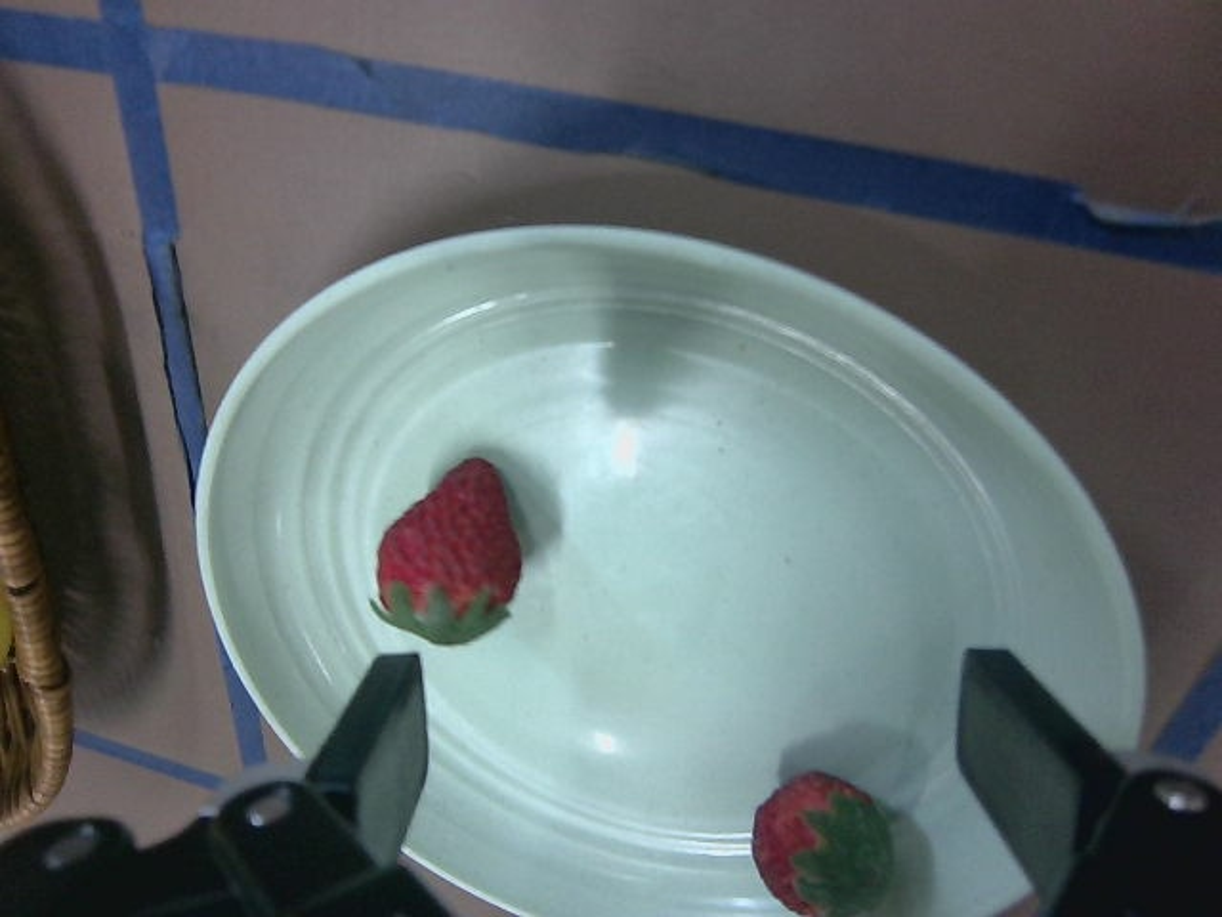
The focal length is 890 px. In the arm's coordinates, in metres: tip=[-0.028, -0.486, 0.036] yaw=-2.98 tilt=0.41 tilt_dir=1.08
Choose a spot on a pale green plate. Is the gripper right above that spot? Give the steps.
Pale green plate: pixel (778, 507)
Going straight down, the gripper lands at: (726, 552)
Error right in the picture: about 0.010 m
Error up in the picture: about 0.014 m
Picture right, in the arm's axes = (cos(yaw), sin(yaw)) = (cos(-2.98), sin(-2.98)) = (-0.987, -0.161)
Picture up, in the arm's axes = (-sin(yaw), cos(yaw)) = (0.161, -0.987)
Move = error right * picture right + error up * picture up = 0.010 * (-0.987, -0.161) + 0.014 * (0.161, -0.987) = (-0.008, -0.015) m
Target = tip + move = (-0.028, -0.486) + (-0.008, -0.015) = (-0.036, -0.501) m
Distance to move = sqrt((-0.008)^2 + (-0.015)^2) = 0.017 m
Lined up (within 0.02 m)? 0.017 < 0.02, so yes
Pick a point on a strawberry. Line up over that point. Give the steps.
Strawberry: pixel (447, 554)
Going straight down, the gripper lands at: (726, 552)
Error right in the picture: about -0.052 m
Error up in the picture: about 0.008 m
Picture right, in the arm's axes = (cos(yaw), sin(yaw)) = (cos(-2.98), sin(-2.98)) = (-0.987, -0.161)
Picture up, in the arm's axes = (-sin(yaw), cos(yaw)) = (0.161, -0.987)
Move = error right * picture right + error up * picture up = -0.052 * (-0.987, -0.161) + 0.008 * (0.161, -0.987) = (0.053, 0.000) m
Target = tip + move = (-0.028, -0.486) + (0.053, 0.000) = (0.025, -0.486) m
Distance to move = sqrt(0.053^2 + 0.000^2) = 0.053 m
Lined up before the move (within 0.02 m)? 0.053 >= 0.02, so no
